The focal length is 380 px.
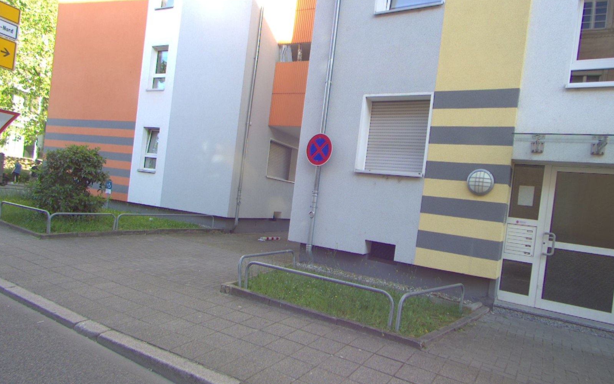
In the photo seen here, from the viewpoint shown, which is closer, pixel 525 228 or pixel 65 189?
pixel 525 228

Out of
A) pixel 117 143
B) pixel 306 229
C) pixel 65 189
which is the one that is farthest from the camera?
pixel 117 143

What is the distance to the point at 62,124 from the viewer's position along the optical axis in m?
16.1

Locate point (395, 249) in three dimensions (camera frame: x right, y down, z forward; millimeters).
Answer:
(1617, 1015, 6787)

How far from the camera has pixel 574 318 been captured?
524 cm

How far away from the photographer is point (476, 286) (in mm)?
5791

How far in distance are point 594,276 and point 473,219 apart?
1828 mm

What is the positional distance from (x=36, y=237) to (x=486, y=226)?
871cm

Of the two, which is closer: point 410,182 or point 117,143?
point 410,182

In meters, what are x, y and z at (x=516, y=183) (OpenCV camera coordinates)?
(3.31, -0.13, 5.89)

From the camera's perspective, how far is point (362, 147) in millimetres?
7034

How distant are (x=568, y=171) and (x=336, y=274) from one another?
13.1ft

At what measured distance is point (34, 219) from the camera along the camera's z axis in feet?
30.6

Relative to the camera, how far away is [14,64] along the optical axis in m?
10.5

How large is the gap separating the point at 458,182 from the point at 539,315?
2.19m

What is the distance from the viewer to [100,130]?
15.0m

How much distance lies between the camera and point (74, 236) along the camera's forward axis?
28.0ft

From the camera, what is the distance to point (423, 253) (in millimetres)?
6136

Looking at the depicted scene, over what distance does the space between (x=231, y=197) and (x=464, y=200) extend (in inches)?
307

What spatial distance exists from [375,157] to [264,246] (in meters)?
4.53

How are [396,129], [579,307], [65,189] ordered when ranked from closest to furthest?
[579,307], [396,129], [65,189]

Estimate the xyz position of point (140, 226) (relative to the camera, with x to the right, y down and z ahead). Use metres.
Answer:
(-4.40, 0.89, 10.21)
